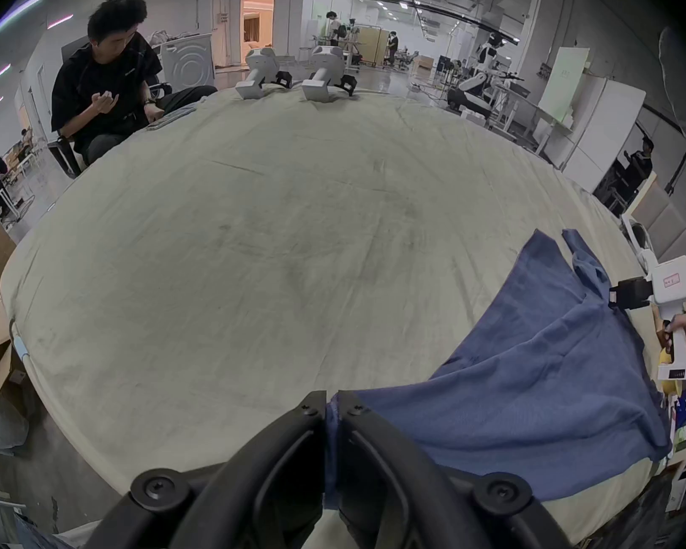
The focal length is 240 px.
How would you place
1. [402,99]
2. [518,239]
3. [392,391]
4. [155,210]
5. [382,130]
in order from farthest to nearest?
[402,99]
[382,130]
[518,239]
[155,210]
[392,391]

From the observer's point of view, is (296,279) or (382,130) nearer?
(296,279)

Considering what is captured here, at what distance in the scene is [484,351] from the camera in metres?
0.176

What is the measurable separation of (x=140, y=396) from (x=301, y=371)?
130 mm

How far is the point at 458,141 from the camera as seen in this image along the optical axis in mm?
513

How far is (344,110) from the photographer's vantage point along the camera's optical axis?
20.70 inches

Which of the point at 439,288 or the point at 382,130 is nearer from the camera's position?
the point at 439,288

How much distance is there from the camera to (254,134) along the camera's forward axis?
375 millimetres

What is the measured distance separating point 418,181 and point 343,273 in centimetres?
21.4

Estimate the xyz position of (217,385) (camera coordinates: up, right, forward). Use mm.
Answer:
(-76, -87, 140)

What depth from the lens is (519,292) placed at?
22.3 centimetres

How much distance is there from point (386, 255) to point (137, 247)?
268 millimetres

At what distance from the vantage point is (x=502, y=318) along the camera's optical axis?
200 mm

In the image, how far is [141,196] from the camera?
0.822ft

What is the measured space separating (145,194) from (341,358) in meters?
0.342

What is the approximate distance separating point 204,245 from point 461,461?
28.5 centimetres

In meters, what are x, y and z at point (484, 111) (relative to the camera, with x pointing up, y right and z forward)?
(2.394, 2.061, 2.585)

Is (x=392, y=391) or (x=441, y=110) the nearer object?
(x=392, y=391)

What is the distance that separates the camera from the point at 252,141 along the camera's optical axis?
356 millimetres

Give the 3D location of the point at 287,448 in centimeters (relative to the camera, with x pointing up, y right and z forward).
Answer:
(-5.6, -1.7, 6.2)

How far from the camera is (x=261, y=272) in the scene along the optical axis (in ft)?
0.652

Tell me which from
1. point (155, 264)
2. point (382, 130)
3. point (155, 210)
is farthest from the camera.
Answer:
point (382, 130)

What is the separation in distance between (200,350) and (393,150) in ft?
1.354
